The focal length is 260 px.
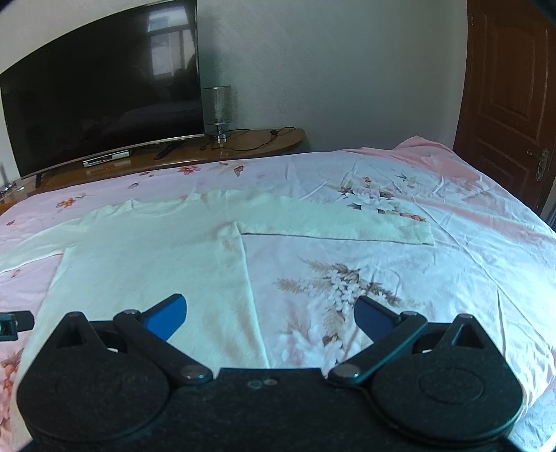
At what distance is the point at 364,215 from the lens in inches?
20.23

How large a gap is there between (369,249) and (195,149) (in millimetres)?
967

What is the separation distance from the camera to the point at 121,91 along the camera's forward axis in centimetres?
90.3

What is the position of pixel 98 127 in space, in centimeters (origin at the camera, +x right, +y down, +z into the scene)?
(-84.5, -52.8, 97.2)

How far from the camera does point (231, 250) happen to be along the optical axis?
420 mm

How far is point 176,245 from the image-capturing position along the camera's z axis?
1.426ft

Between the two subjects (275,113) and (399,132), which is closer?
(275,113)

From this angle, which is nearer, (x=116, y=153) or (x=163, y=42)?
(x=163, y=42)

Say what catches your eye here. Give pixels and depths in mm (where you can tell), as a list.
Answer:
- small lamp [218, 111]: 1178 mm
- brown door [511, 97]
- pink floral sheet [434, 278]: 360 mm
- sweater [156, 257]: 406 mm

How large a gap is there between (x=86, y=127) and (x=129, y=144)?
264mm

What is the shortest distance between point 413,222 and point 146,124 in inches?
45.19

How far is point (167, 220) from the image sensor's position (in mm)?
498

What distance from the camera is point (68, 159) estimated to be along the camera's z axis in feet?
3.334

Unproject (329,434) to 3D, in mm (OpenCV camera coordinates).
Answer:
(11, 38, 38)

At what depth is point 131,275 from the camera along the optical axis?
1.216 ft

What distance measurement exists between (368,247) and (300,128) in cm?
112.2

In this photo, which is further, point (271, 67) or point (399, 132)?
point (399, 132)

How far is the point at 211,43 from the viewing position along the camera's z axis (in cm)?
105.0
